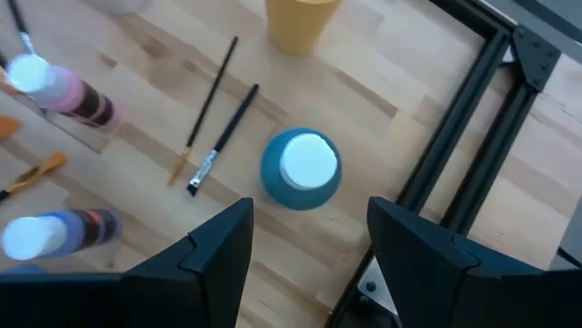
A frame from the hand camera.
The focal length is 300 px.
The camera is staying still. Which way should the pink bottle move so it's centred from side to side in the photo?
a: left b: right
b: right
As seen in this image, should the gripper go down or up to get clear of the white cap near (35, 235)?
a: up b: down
a: up
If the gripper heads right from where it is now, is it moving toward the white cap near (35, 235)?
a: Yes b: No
b: No
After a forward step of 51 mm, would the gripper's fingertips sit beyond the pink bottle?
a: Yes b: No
b: No
